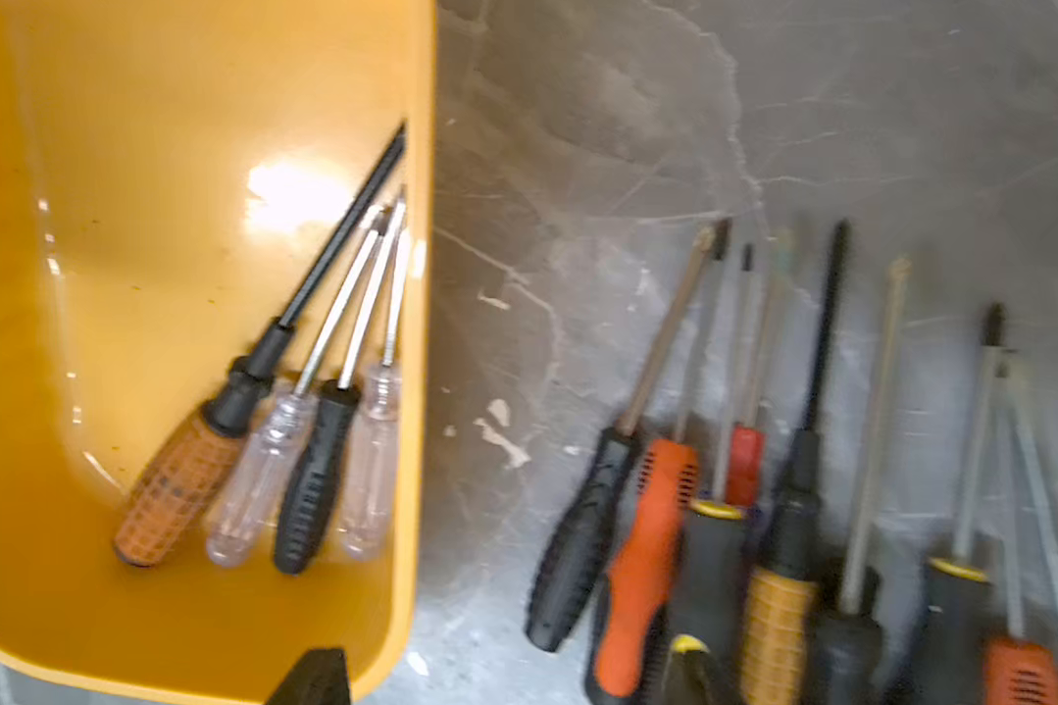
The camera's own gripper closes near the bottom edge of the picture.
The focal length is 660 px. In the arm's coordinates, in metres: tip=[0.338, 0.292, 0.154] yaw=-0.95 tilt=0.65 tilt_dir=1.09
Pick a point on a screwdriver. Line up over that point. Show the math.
Screwdriver: pixel (586, 528)
Going straight down, the gripper lands at: (622, 514)
Gap right in the image ≈ -0.011 m
Gap up in the image ≈ -0.003 m
Image right, in the arm's axes = (cos(yaw), sin(yaw)) = (cos(-0.95), sin(-0.95)) = (0.582, -0.813)
Image up, in the arm's axes = (-sin(yaw), cos(yaw)) = (0.813, 0.582)
Move = gap right * image right + gap up * image up = -0.011 * (0.582, -0.813) + (-0.003) * (0.813, 0.582) = (-0.009, 0.007) m
Goal = tip + move = (0.338, 0.292) + (-0.009, 0.007) = (0.329, 0.299) m
Length of the move = sqrt((-0.009)^2 + 0.007^2) = 0.011 m
Already lined up (within 0.02 m)? 0.011 < 0.02, so yes
